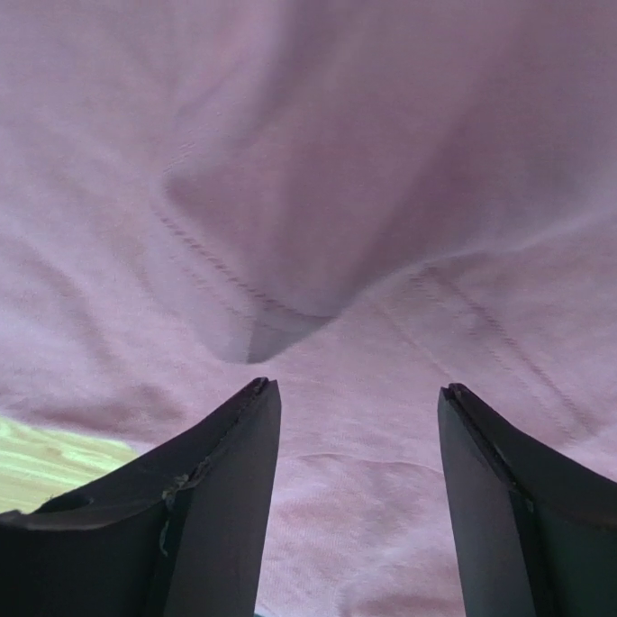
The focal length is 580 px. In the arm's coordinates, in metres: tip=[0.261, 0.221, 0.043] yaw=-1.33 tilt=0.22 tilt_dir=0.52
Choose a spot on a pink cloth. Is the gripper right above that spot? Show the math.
Pink cloth: at (578, 205)
Going straight down, the gripper lands at: (361, 320)
Error right in the picture ≈ 0.054 m
Error up in the picture ≈ 0.039 m
Picture right, in the arm's axes = (cos(yaw), sin(yaw)) = (cos(-1.33), sin(-1.33)) = (0.238, -0.971)
Picture up, in the arm's axes = (-sin(yaw), cos(yaw)) = (0.971, 0.238)
Move = error right × picture right + error up × picture up = 0.054 × (0.238, -0.971) + 0.039 × (0.971, 0.238) = (0.051, -0.043) m
Goal = tip + move = (0.261, 0.221) + (0.051, -0.043) = (0.312, 0.178) m
Length of the move = √(0.051² + (-0.043)²) = 0.067 m
Lined up (within 0.02 m)? 0.067 ≥ 0.02, so no
